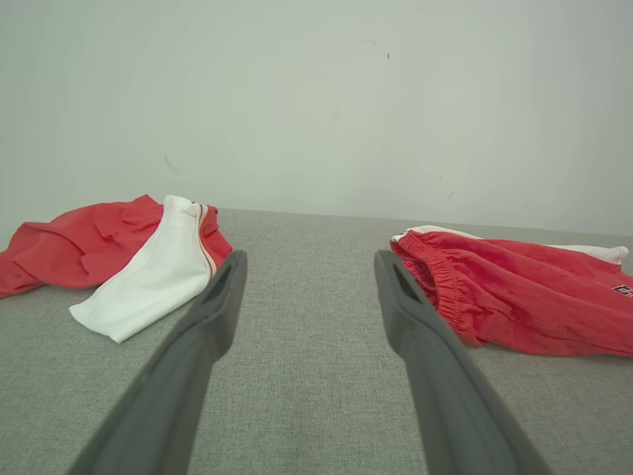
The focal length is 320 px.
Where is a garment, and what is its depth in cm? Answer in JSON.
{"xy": [167, 274], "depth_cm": 26.5}
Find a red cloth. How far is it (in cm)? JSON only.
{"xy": [531, 297], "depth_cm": 23.8}
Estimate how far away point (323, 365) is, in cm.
22.4
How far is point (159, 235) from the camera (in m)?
0.274
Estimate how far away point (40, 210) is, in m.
0.637
